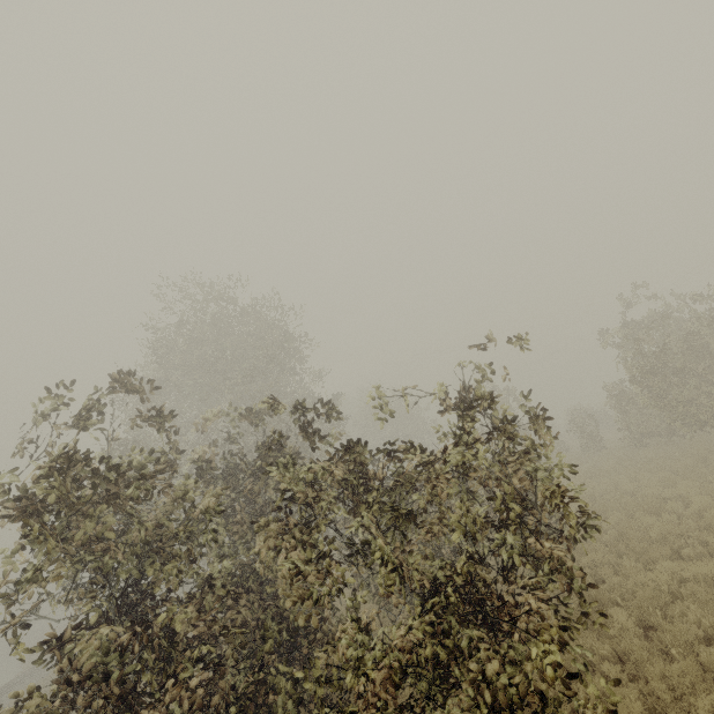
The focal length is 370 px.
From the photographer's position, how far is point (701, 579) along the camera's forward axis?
731 cm

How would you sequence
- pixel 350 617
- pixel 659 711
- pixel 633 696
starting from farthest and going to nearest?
1. pixel 633 696
2. pixel 659 711
3. pixel 350 617

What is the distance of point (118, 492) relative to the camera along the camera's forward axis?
17.2 ft

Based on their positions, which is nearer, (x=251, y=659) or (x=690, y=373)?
(x=251, y=659)

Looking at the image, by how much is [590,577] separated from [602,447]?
18.1 meters

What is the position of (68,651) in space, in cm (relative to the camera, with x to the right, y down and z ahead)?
(-398, 406, 498)

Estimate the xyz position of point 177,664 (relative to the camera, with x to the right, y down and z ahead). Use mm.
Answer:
(-2569, 4398, 5171)

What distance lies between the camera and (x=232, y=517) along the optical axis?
28.6ft

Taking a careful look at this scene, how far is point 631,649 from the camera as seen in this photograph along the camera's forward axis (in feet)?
21.5

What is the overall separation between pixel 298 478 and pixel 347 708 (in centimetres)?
266

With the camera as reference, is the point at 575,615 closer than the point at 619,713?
No

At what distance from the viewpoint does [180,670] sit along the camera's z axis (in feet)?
16.9

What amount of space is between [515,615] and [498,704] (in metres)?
0.91

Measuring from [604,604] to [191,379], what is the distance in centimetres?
1838

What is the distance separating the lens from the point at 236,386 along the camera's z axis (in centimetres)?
1895

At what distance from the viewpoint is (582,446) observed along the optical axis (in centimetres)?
2430

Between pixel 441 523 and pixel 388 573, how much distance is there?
1.58 metres

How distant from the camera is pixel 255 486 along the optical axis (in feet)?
24.6

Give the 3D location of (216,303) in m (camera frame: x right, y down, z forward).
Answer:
(-7.80, -2.91, 20.38)

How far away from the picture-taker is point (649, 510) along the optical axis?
1141 cm

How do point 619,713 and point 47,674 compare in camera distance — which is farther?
point 47,674

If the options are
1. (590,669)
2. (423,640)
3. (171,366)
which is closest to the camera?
(423,640)

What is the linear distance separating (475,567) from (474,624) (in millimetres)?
792
